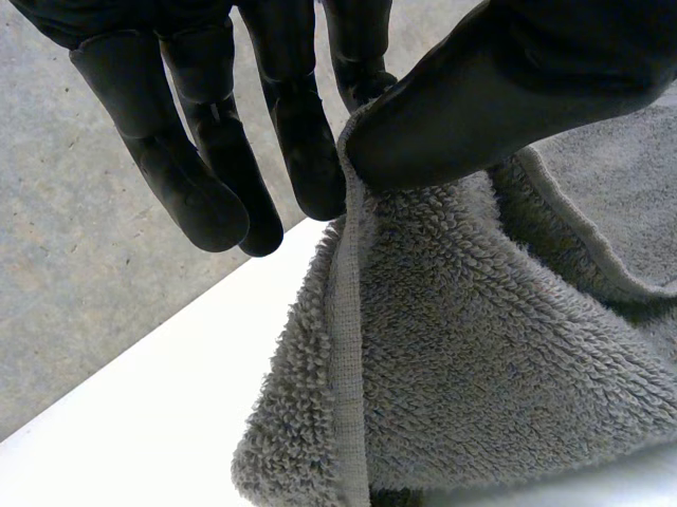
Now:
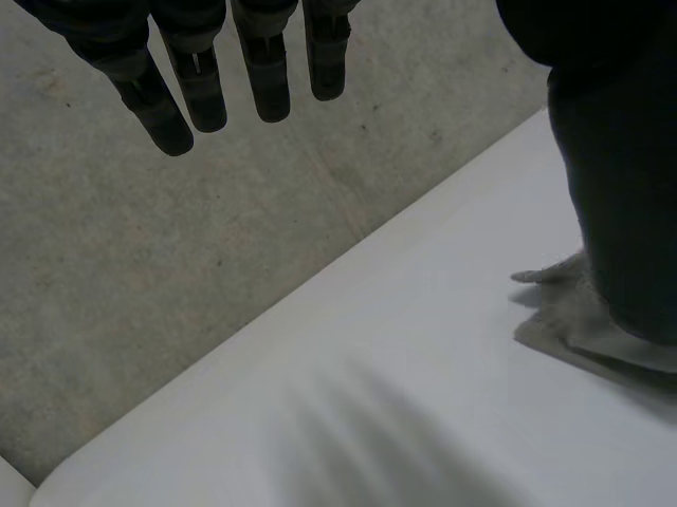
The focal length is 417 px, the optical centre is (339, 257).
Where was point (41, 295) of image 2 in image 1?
out of view
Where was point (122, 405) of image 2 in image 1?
[16, 417]
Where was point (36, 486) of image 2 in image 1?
out of view
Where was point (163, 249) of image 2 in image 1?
[62, 247]
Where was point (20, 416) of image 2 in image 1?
out of view
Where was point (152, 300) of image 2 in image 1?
[51, 302]
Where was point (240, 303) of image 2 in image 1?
[153, 302]
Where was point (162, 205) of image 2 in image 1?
[59, 199]
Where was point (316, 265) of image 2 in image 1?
[235, 261]
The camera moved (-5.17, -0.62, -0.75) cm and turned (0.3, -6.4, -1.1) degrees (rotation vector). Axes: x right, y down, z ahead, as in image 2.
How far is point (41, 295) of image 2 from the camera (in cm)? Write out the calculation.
Match in image 1: out of view, so can't triangulate
Depth ≈ 53.0 cm
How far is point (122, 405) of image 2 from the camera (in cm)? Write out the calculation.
Match in image 1: (16, 417)
Lens distortion: small
Corrected for the turn = (16, 417) rotated by (-0.3, 6.4, 1.1) degrees = (82, 402)
Disparity in x = 82 - 122 = -40 px
Pixels from centre = 82 - 339 = -257 px
Depth = (focal length × move right - pixels from centre × move ahead) / disparity = (417 × (-5.17) - (-257) × (-0.75)) / (-40) = (-2155.89 - 192.75) / (-40) = -2348.64 / (-40) = 58.7 cm
